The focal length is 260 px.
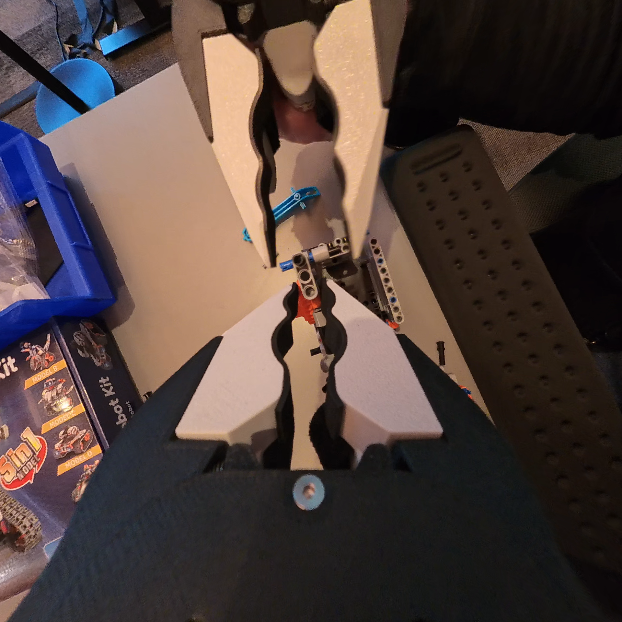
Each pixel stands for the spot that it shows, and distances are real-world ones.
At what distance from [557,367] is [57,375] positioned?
473mm

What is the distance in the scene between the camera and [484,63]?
0.199 m

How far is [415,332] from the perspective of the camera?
0.275 metres

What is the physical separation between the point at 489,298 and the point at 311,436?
8.97 inches

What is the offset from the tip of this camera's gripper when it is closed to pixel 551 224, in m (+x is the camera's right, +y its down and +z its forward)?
(0.319, -0.099, 0.195)

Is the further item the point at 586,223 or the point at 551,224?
the point at 551,224

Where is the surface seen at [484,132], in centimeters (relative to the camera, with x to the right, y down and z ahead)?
(65.9, -67.5, 98.9)

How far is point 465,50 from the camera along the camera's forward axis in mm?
191

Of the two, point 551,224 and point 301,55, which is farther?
point 551,224

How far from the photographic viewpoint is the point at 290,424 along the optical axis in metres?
0.285

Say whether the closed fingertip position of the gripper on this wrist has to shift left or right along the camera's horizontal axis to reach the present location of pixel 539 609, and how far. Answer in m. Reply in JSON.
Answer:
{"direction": "right", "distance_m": 0.032}

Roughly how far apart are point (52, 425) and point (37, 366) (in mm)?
59

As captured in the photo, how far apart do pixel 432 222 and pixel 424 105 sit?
10.0 cm

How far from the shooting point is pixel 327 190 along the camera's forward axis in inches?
11.55

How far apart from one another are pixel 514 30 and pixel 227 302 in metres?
0.328

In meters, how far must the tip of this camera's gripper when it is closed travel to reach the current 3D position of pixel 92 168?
0.365

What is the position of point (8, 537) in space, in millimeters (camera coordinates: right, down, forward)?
(-289, 217, 250)

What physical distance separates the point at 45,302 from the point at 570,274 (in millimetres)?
520

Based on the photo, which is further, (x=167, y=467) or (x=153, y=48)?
(x=153, y=48)

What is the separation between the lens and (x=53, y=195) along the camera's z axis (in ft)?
0.913

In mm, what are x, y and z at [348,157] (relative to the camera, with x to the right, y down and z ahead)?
(17, -69, 118)

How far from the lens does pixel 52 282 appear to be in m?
0.326

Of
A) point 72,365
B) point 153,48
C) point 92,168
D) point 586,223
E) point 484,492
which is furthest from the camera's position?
point 153,48

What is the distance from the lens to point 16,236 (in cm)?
28.5

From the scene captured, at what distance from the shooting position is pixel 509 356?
9.65 inches

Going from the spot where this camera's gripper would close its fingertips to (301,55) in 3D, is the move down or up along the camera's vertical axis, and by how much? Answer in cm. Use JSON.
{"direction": "up", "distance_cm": 11.4}

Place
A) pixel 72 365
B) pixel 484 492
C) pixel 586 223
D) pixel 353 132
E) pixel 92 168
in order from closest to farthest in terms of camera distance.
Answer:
1. pixel 484 492
2. pixel 353 132
3. pixel 72 365
4. pixel 586 223
5. pixel 92 168
